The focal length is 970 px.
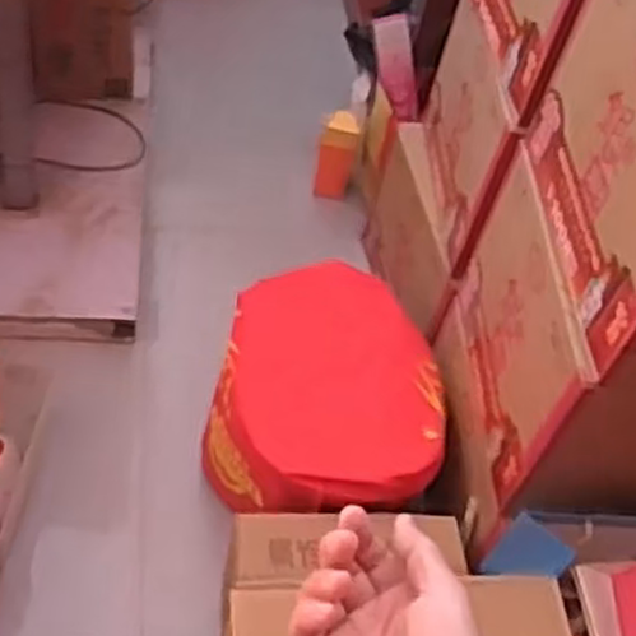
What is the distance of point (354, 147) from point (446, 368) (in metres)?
0.64

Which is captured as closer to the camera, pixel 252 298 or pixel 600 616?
pixel 600 616

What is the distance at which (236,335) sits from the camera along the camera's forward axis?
4.826ft

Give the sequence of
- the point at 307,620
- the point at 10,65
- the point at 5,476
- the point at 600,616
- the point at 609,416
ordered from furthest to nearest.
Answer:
the point at 10,65
the point at 5,476
the point at 609,416
the point at 600,616
the point at 307,620

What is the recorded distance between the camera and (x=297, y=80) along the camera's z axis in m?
2.46

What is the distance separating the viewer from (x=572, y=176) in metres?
1.13

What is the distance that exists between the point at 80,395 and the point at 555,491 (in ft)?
2.78

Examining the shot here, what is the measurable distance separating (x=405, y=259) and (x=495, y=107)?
0.45m

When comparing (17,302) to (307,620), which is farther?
(17,302)

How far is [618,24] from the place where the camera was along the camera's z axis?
3.381 feet

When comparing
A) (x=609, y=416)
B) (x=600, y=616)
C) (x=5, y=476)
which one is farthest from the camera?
(x=5, y=476)

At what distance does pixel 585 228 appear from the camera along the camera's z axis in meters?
1.10

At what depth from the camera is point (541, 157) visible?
1.22 meters

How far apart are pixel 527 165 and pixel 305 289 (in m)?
0.38

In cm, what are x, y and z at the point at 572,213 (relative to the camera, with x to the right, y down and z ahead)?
(28.9, -12.1, 113.8)

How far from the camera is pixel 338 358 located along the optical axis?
1.43 m

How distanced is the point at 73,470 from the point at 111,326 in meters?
0.26

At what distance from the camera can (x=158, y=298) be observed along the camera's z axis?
2396mm

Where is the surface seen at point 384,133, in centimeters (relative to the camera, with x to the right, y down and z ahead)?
(12.8, -35.9, 188.2)

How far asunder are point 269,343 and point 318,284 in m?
0.11

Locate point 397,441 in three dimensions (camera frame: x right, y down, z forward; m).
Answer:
(0.108, 0.170, 1.404)

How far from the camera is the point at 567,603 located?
1024mm

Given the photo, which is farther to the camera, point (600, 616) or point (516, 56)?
point (516, 56)
